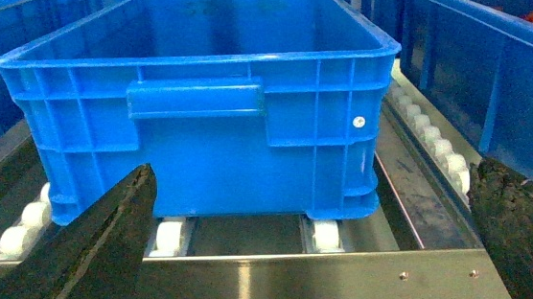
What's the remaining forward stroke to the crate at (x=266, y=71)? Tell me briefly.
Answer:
About 189 mm along the axis.
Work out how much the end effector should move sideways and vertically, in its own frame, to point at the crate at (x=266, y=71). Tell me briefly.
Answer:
Move the gripper 9 mm left and 48 mm down.
